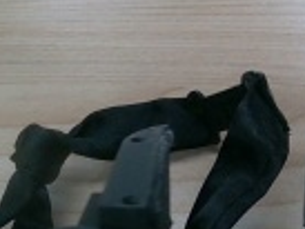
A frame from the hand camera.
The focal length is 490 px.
Of the two, point x=74, y=58 and point x=56, y=180, which is closest to the camera? Answer: point x=56, y=180
Distance from point x=154, y=208 to point x=212, y=87 (centimetres)? Answer: 9.2 cm
Point x=254, y=5 is how far from the camera (centimetres)? Answer: 17.9 cm
How much distance separates the camera from point x=154, y=208 (centimetres)? Answer: 7.3 cm
Taking depth into account, what's the distance between point x=56, y=180 and point x=272, y=205 (centimetres)? Answer: 6.5 cm
Measure how far point x=74, y=58 and point x=270, y=83 are from each other. Give it in centimetres. Answer: 7.4 cm
What depth would a depth sensor at the camera report for point x=212, y=87 (centimetres)? Answer: 16.0 cm
